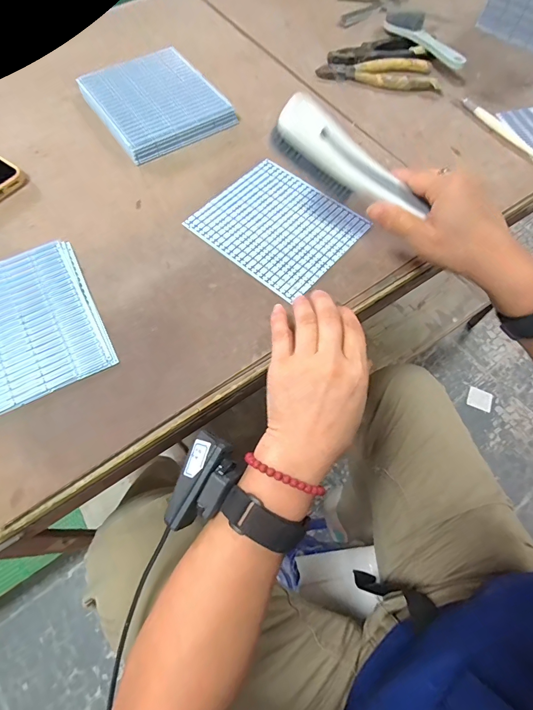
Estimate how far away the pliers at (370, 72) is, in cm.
50.1
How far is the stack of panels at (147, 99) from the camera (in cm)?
46.5
